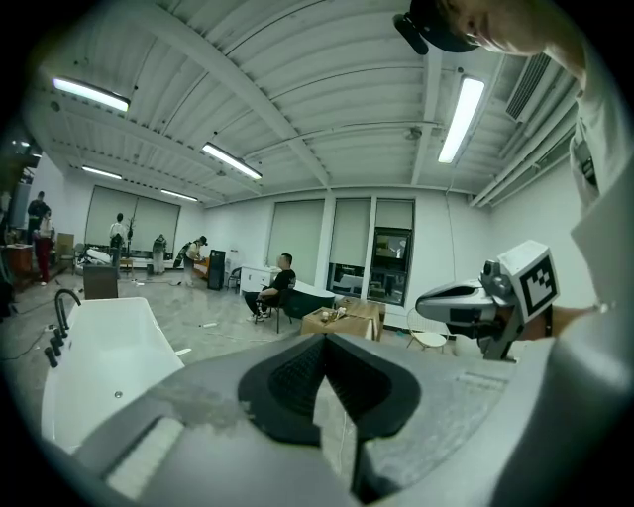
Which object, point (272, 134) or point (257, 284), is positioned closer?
point (272, 134)

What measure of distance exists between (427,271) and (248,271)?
3710 mm

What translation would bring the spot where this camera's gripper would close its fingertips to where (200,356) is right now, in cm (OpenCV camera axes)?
(-123.1, 99.0, 100.2)

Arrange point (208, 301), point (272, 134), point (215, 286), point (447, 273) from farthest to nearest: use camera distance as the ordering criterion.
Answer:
point (215, 286) → point (208, 301) → point (447, 273) → point (272, 134)

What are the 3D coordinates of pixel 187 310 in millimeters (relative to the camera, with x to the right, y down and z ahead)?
(-2257, 935, 1978)

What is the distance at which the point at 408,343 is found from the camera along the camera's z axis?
192.4 centimetres

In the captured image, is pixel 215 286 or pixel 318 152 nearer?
pixel 318 152

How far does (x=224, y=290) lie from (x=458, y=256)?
17.166 feet

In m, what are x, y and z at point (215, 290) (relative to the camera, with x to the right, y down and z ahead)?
(-2.721, 0.908, 3.394)

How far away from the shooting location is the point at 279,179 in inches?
126.12

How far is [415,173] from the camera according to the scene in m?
1.890

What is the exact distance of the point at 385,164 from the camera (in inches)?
85.59

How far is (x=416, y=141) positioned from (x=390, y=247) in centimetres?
185.4

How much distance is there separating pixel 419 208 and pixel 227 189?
4.978m

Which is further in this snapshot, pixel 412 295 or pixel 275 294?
pixel 412 295

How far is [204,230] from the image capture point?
499.7cm

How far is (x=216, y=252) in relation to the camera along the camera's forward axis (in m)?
3.426

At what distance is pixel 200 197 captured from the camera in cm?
415.2

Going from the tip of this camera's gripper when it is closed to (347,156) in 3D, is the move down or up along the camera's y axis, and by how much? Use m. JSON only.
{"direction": "up", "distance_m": 1.695}

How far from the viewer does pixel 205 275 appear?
4.019 m

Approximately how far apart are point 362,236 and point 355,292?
1175mm

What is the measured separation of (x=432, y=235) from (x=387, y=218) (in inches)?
34.67

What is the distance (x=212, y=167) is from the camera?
2.336 meters

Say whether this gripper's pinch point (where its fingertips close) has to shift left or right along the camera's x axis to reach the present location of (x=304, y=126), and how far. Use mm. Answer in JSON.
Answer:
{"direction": "left", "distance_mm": 204}

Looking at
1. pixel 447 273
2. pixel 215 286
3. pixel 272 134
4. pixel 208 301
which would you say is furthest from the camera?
pixel 215 286

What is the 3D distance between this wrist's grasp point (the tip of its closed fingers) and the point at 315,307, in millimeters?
2544

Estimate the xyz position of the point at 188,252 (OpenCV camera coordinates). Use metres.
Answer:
(-3.393, -0.107, 3.142)
